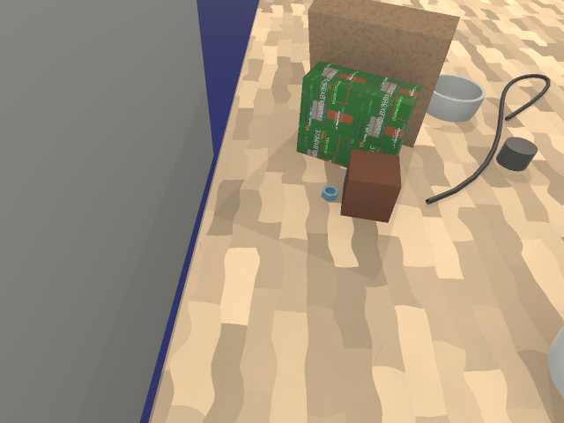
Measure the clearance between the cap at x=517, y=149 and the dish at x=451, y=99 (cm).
5.9

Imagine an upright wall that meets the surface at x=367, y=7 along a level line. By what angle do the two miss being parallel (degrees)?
71

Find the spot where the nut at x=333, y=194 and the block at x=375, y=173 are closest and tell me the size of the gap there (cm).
0.4

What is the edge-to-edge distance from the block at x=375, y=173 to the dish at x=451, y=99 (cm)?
14.9

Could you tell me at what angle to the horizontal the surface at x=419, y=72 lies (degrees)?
71

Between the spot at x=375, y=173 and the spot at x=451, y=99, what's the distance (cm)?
18.4

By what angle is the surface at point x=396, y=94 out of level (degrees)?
0

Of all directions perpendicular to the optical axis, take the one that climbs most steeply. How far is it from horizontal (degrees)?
44

